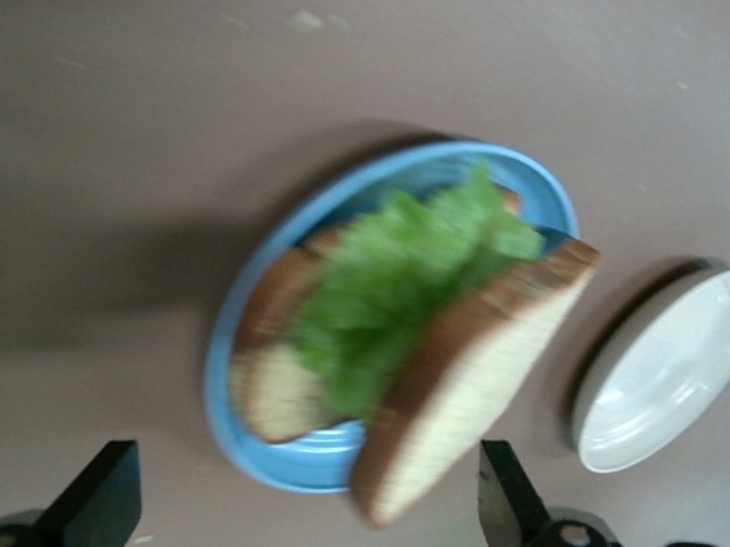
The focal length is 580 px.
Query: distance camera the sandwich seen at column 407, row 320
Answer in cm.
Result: 20.5 centimeters or so.
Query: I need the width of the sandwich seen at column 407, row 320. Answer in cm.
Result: Just about 9.4 centimeters.
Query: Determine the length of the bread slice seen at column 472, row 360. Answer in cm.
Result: Estimated 10.4 centimeters.
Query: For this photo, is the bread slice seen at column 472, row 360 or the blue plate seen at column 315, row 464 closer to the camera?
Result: The bread slice, I think.
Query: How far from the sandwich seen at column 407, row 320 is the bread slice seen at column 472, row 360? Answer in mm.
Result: My estimate is 32 millimeters.
